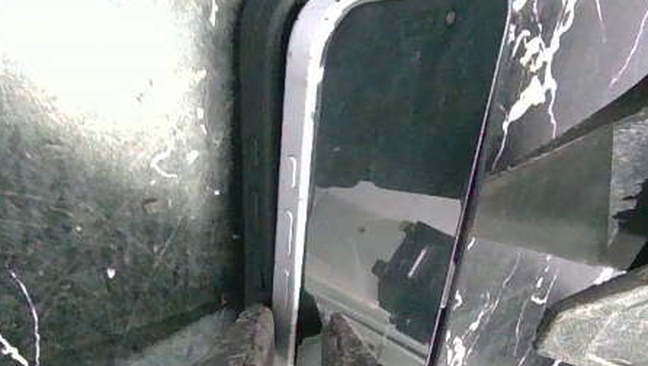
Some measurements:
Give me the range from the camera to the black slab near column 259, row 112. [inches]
5.0 in

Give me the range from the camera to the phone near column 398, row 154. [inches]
5.8 in

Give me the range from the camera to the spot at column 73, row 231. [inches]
4.7 in

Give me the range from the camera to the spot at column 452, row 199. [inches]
6.9 in

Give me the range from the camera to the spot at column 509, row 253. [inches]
9.6 in

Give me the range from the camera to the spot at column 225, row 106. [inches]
5.2 in

